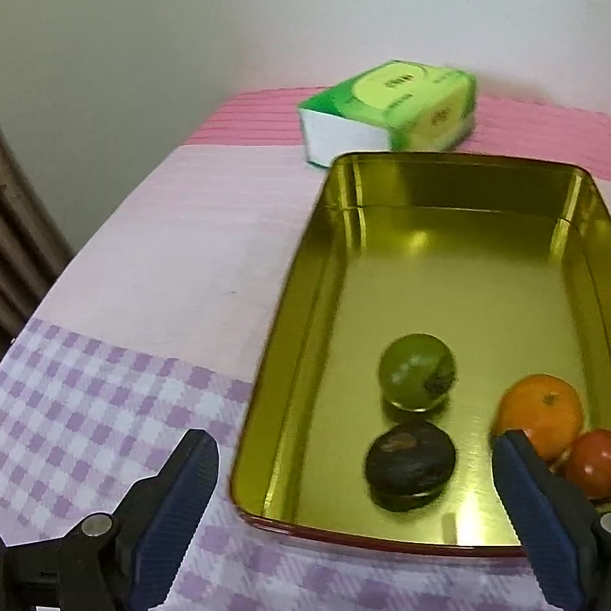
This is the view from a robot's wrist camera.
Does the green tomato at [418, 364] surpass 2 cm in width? yes
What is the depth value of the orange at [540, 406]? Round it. 17 cm
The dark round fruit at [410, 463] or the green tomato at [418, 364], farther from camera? the green tomato
